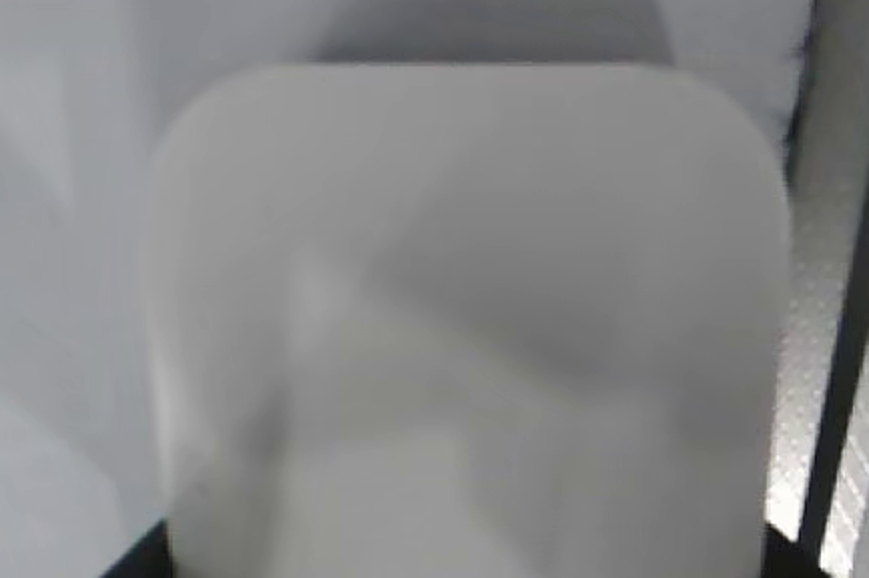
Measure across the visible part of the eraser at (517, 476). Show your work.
True span ≈ 5.8 cm
Opposite edges: (167, 476), (763, 476)
Apparent span = 763 − 167 = 596 px
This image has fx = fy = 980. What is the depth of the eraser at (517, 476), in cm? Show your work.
Distance from the camera = focal length × true span ÷ apparent span = 980 × 5.8 ÷ 596 = 9.5 cm
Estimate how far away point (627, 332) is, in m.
0.090
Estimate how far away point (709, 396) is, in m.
0.092
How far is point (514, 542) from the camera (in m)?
0.097
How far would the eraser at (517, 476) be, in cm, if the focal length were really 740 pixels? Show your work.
Distance from the camera = focal length × true span ÷ apparent span = 740 × 5.8 ÷ 596 = 7.2 cm
